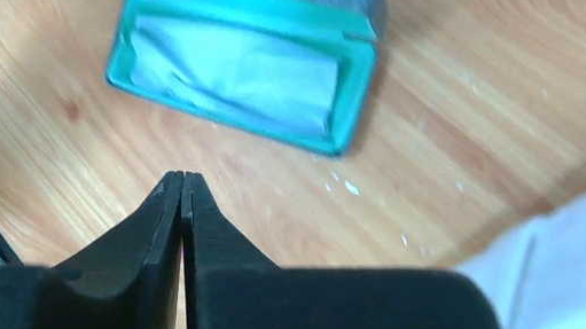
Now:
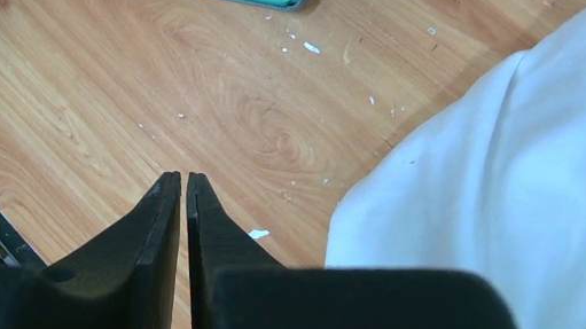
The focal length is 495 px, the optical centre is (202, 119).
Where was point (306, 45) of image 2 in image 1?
[348, 186]
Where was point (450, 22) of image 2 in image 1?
[475, 180]
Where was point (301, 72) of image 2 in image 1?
[341, 209]
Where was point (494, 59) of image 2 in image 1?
[514, 218]
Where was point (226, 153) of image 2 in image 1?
hidden
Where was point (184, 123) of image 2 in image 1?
hidden
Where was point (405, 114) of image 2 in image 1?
[434, 256]
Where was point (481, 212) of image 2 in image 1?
out of view
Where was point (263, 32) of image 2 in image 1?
[309, 170]
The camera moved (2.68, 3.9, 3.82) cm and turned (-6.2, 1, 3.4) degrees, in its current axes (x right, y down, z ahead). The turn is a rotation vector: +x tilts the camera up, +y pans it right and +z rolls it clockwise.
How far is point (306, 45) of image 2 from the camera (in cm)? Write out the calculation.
In image 1: (348, 186)
Lens distortion: small
With the camera's turn undone = (348, 186) rotated by (6.2, -1, -3.4) degrees = (340, 123)
Disparity in y = 123 - 45 = 78 px
Pixels from centre = 123 - 119 = 4 px
Depth = (focal length * move down - pixels from centre * move ahead) / disparity = (495 * 3.9 - 4 * 3.82) / 78 = (1930.5 - 15.28) / 78 = 1915.22 / 78 = 24.6 cm
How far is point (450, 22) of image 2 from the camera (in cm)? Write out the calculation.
In image 1: (475, 180)
Lens distortion: small
With the camera's turn undone = (475, 180) rotated by (6.2, -1, -3.4) degrees = (464, 110)
Disparity in y = 110 - 22 = 88 px
Pixels from centre = 110 - 119 = -9 px
Depth = (focal length * move down - pixels from centre * move ahead) / disparity = (495 * 3.9 - (-9) * 3.82) / 88 = (1930.5 - (-34.38)) / 88 = 1964.88 / 88 = 22.3 cm
